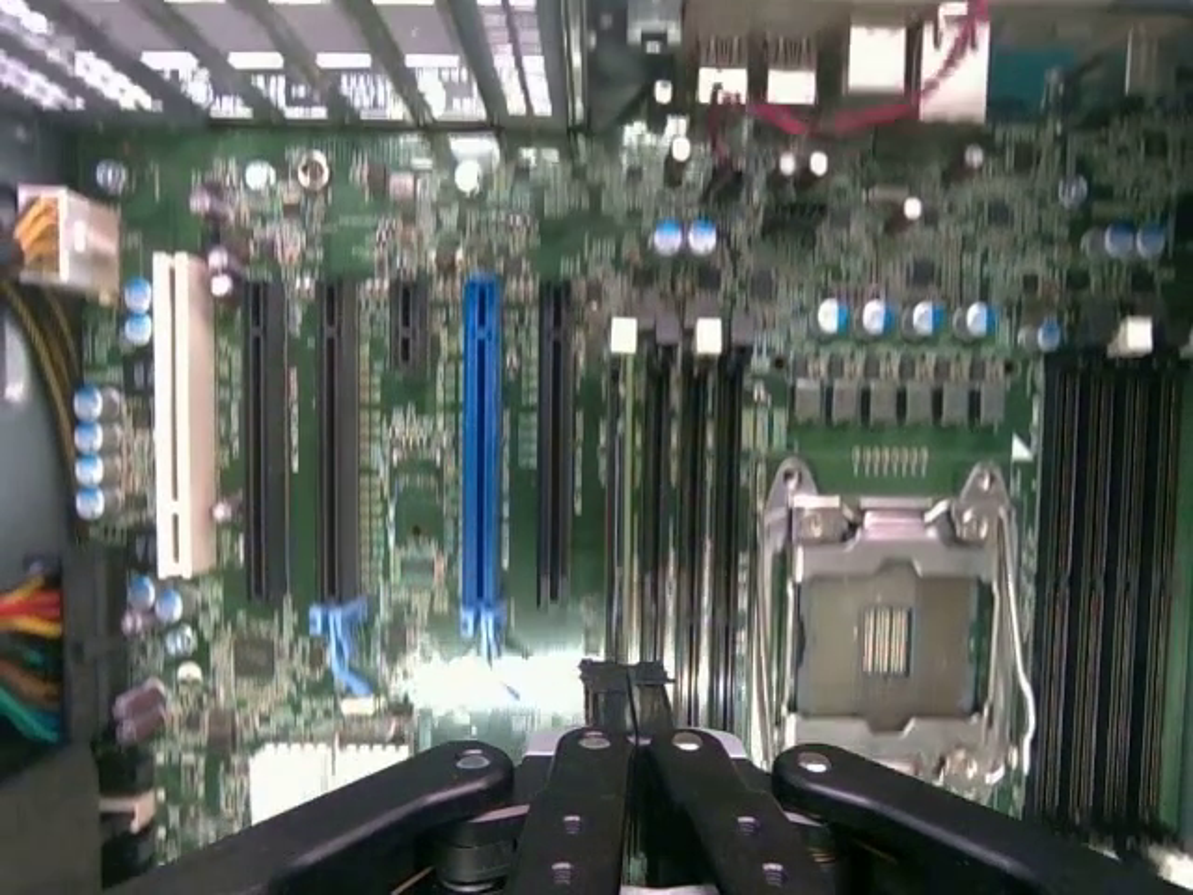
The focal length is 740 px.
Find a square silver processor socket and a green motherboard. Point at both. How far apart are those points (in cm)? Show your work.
Square silver processor socket: at (886, 633), depth ≈ 21.0 cm
Green motherboard: at (429, 467), depth ≈ 21.0 cm
Gap in the image plane ≈ 14.0 cm
Depth gap = 21.0 - 21.0 = 0.0 cm
Total distance = √(gap in the image plane² + depth gap²) = √(14.0² + 0.0²) = 14.0 cm
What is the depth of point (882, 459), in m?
0.211
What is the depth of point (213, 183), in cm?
20.6
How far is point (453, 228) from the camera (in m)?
0.207
